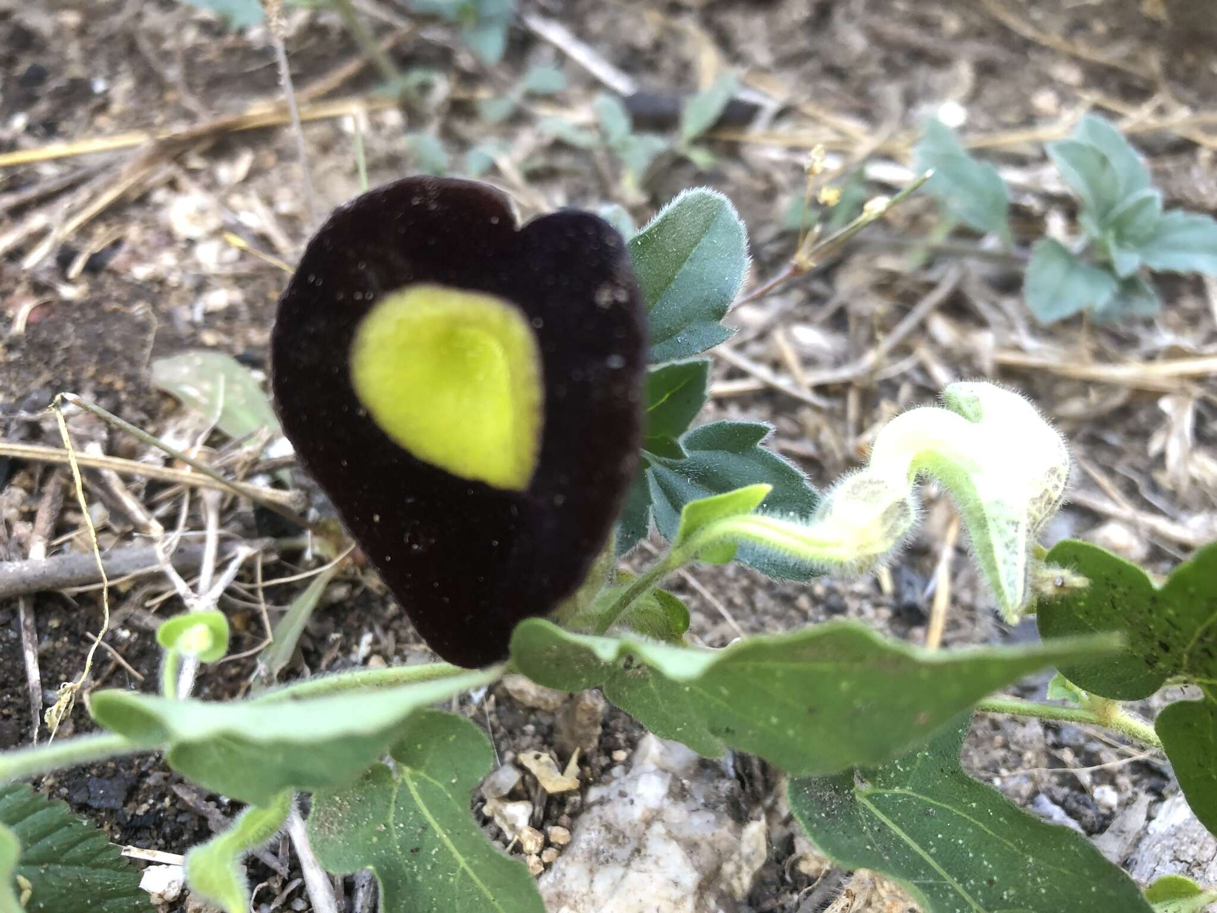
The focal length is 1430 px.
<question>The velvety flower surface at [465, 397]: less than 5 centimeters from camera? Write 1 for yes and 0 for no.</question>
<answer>0</answer>
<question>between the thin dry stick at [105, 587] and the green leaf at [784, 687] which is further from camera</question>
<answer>the thin dry stick</answer>
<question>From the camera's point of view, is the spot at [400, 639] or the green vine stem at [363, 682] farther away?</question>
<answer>the spot at [400, 639]</answer>
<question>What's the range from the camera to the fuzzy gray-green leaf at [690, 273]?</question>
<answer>~13.9 centimeters</answer>
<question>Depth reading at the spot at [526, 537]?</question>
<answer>~11.8 centimeters</answer>
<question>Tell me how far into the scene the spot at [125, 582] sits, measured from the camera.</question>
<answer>~15.6 centimeters</answer>
